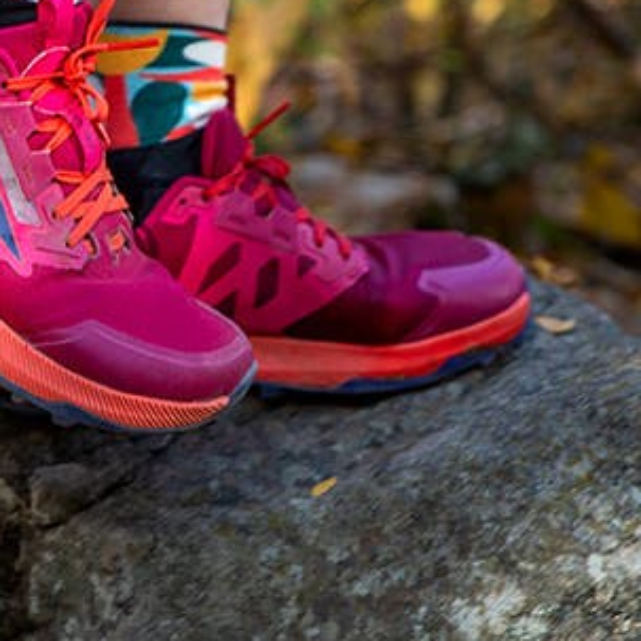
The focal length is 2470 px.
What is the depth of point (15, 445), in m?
1.133
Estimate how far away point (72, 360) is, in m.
1.035
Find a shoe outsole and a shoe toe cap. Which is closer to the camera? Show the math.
Shoe outsole: at (265, 388), depth ~ 116.6 cm
Shoe toe cap: at (153, 348), depth ~ 103.7 cm
Compare the depths: 103.7 < 116.6
Closer to the camera: shoe toe cap
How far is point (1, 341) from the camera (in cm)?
103.8
